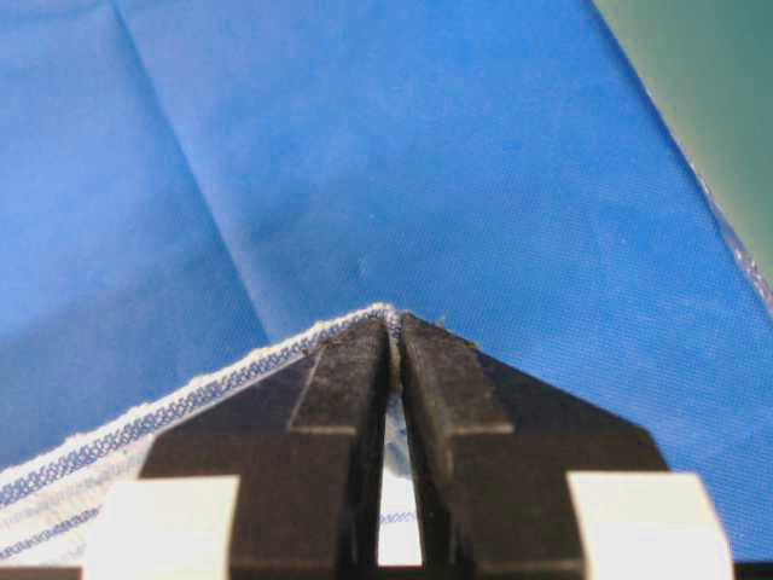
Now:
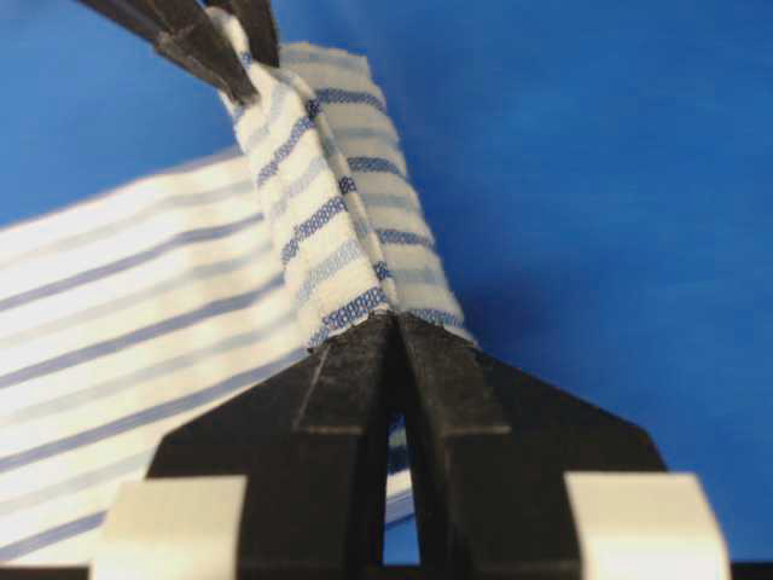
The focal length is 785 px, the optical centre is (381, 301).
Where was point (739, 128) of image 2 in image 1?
[564, 278]
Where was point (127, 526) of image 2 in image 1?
on the gripper
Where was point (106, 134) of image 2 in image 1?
out of view
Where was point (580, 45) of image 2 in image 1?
[408, 183]
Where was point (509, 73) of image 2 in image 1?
[334, 216]
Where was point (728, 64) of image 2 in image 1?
[556, 205]
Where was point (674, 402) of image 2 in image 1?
out of view
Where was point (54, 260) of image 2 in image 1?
out of view
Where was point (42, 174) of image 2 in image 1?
out of view
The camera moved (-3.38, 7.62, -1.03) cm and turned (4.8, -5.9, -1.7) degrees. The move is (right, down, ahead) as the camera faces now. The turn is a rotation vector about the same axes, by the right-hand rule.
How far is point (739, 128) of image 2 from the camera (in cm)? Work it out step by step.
Same point in image 1: (564, 278)
Lens distortion: small
Corrected for the turn = (564, 278) rotated by (-4.8, 5.9, 1.7) degrees = (652, 351)
Parallax in y = 351 − 128 = 223 px
Pixels from centre = 351 − 301 = 50 px
Depth = (focal length × move down − pixels from centre × move ahead) / parallax = (785 × 7.62 − 50 × (-1.03)) / 223 = (5981.7 − (-51.5)) / 223 = 6033.2 / 223 = 27.1 cm
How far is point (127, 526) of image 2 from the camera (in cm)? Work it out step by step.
Same point in image 1: it moves with the camera, so can't triangulate
Estimated depth ≈ 7.0 cm
